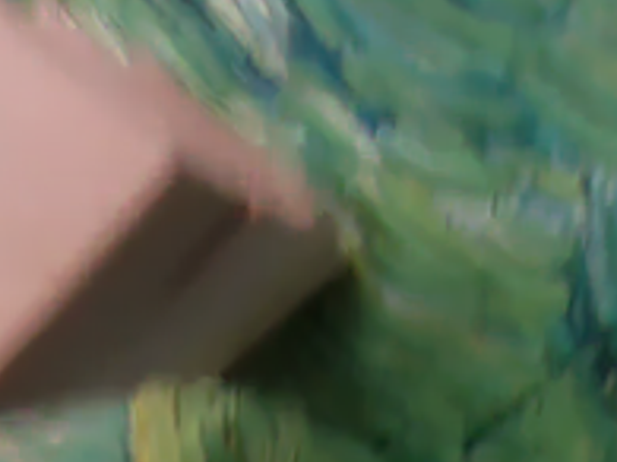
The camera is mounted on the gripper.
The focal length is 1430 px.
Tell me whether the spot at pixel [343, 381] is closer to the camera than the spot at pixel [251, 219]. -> no
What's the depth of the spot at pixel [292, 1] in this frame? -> approx. 45.3 cm
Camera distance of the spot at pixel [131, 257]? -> approx. 23.3 cm
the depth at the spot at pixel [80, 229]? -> approx. 21.9 cm
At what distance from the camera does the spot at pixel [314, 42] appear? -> approx. 45.1 cm
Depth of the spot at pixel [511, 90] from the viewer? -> approx. 44.1 cm
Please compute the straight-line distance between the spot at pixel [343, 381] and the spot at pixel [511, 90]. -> approx. 10.4 cm
